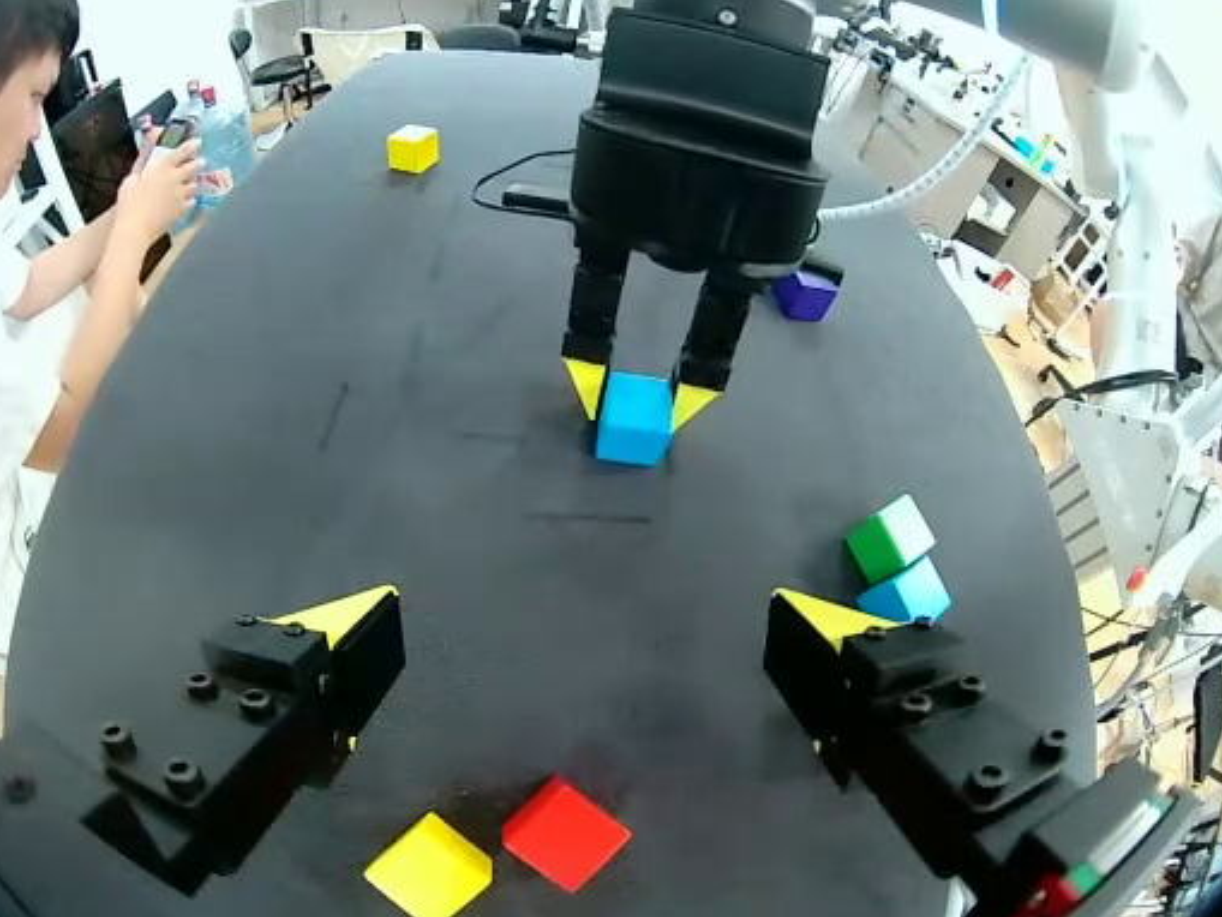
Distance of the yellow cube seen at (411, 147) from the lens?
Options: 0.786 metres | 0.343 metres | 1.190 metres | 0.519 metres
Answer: 0.343 metres
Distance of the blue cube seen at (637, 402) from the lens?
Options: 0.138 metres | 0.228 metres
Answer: 0.228 metres
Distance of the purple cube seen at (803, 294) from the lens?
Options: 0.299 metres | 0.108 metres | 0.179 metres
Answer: 0.299 metres
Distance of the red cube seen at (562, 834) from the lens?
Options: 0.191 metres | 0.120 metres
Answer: 0.120 metres
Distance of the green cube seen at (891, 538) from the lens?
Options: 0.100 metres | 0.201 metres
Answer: 0.201 metres
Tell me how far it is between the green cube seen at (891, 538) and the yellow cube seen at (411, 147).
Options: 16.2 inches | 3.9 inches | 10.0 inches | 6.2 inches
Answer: 16.2 inches
